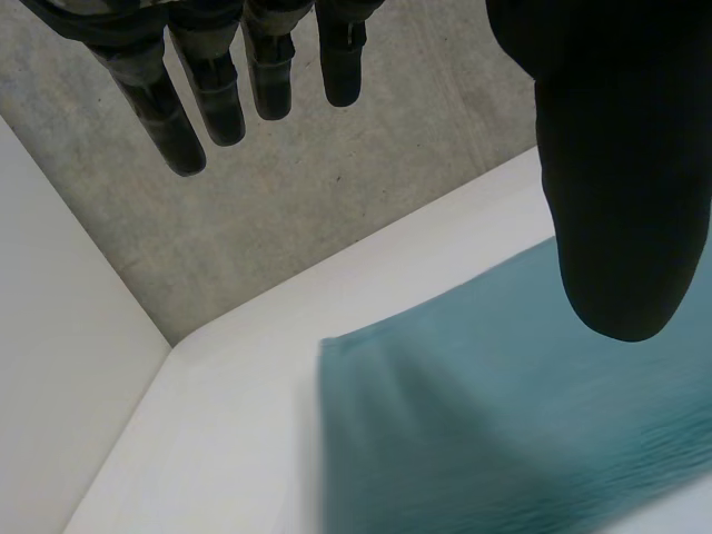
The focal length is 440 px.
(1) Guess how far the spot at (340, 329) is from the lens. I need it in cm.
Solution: The camera is 47.5 centimeters from the spot at (340, 329).
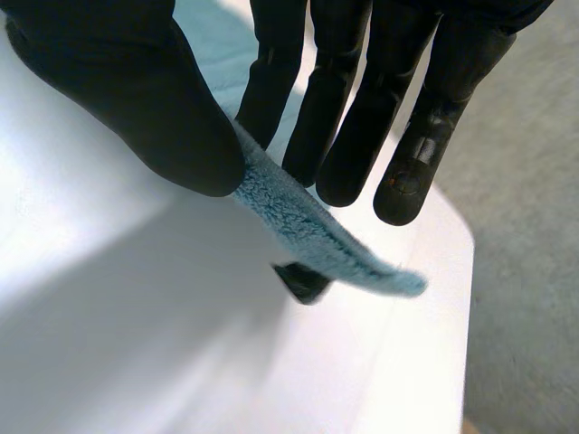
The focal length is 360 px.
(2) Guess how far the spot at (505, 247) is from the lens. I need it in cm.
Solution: The camera is 67.5 centimeters from the spot at (505, 247).
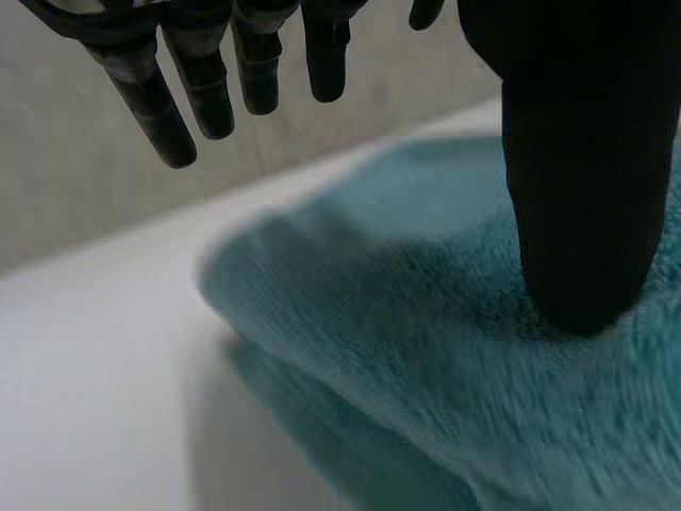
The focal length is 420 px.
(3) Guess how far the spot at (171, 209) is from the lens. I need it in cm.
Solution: The camera is 60.5 centimeters from the spot at (171, 209).
